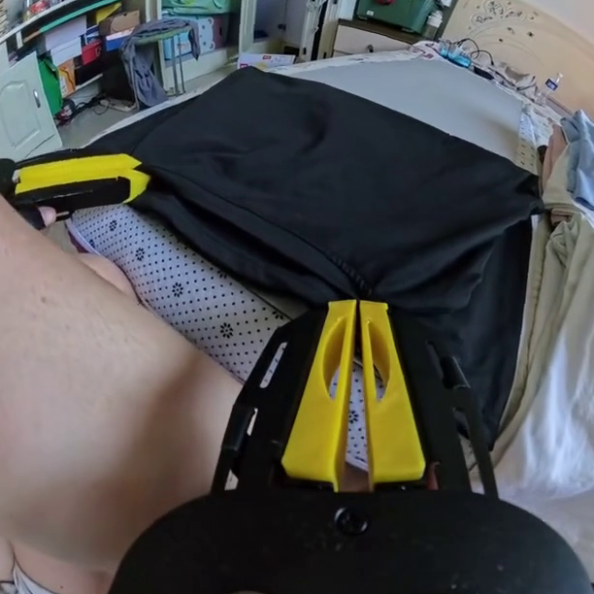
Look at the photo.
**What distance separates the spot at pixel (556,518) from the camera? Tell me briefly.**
The depth of the spot at pixel (556,518) is 6.1 in.

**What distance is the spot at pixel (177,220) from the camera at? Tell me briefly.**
The depth at the spot at pixel (177,220) is 13.9 in.

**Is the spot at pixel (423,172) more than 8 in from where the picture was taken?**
yes

